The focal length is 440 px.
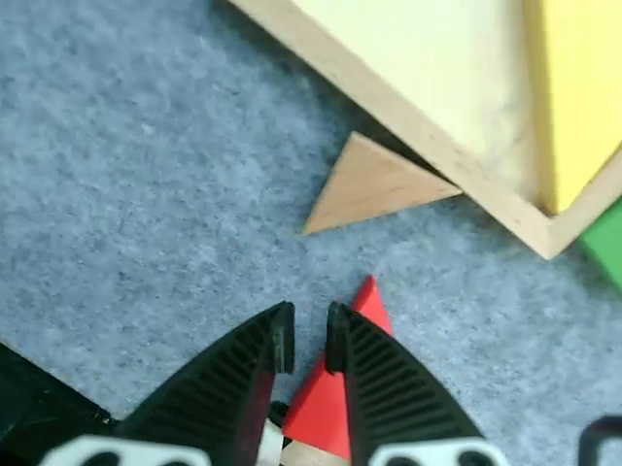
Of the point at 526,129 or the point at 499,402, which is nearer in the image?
the point at 526,129

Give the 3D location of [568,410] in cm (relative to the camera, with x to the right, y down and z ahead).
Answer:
(9.3, 6.7, 16.6)

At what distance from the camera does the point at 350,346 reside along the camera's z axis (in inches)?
4.19

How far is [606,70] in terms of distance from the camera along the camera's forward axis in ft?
0.373

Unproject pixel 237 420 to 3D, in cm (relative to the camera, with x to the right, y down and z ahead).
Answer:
(-1.6, 3.5, 8.2)

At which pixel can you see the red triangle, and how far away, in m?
(313, 413), 0.155 m

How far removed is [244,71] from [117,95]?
3.7 cm

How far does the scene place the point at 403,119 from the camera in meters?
0.125

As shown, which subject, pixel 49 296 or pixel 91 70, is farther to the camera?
pixel 49 296

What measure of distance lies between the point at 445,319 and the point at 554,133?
2.69 inches

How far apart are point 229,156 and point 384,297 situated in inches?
2.70

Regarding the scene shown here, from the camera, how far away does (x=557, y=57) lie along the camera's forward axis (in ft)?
0.374

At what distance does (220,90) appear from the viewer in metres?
0.125

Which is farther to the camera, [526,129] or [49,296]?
[49,296]

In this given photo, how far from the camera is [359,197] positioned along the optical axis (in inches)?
4.94

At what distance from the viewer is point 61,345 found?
6.19 inches

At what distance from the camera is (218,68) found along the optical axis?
0.402 feet

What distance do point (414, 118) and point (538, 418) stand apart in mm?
125
